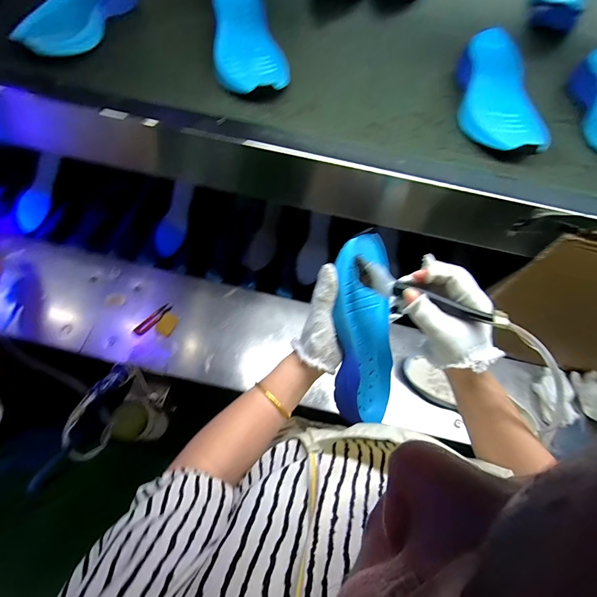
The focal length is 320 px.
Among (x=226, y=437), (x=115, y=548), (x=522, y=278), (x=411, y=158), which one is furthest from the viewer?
(x=522, y=278)

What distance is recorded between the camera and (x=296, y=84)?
18.61 inches

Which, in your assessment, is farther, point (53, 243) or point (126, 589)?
point (53, 243)

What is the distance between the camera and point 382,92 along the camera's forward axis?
49.0 cm

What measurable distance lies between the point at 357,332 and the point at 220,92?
39.9 centimetres

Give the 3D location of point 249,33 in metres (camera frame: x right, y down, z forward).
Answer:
(-0.075, -0.406, 0.487)

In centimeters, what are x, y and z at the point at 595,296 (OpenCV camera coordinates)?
(51.8, -0.4, 55.5)

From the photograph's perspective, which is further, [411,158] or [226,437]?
[411,158]

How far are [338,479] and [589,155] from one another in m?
0.569

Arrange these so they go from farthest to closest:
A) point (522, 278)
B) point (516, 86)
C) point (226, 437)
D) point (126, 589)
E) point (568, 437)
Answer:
point (568, 437), point (522, 278), point (516, 86), point (226, 437), point (126, 589)

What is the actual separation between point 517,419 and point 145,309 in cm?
73.2

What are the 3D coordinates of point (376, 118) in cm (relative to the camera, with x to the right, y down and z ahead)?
(11.2, -26.1, 46.0)

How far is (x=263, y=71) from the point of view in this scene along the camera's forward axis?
457 millimetres

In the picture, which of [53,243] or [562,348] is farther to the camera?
[53,243]

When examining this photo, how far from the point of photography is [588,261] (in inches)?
18.43

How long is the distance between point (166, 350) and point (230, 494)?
500mm

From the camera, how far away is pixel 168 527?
228 millimetres

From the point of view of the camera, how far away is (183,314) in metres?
0.757

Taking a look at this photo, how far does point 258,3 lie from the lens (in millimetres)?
510

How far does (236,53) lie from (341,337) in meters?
0.444

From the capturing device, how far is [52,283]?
78.0cm

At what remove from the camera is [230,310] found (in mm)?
770

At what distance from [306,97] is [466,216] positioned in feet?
0.989
